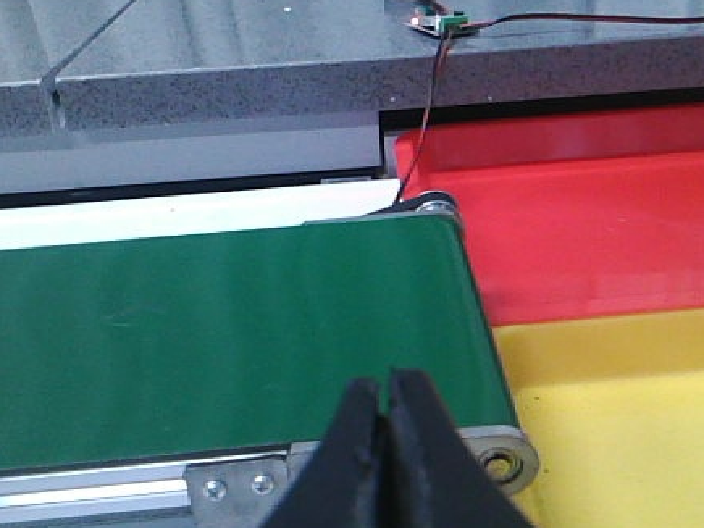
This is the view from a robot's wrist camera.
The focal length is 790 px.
Q1. Need depth of pixel (88, 398) from the camera. Measure in millimeters. Digits only.
A1. 293

Q2. How far is pixel (84, 120) from me, looking through this camera, in millimeters? Digits only.
A2. 558

Q3. For this image, determine the depth of pixel (189, 246). Measure in millimeters. Digits only.
A3. 381

Q4. Estimate the true distance between pixel (84, 120) and pixel (417, 152). Measure in millimeters. Digits only.
A4. 233

Q5. Distance, pixel (189, 246) to pixel (197, 478), in millimeters? Digits only.
A5. 142

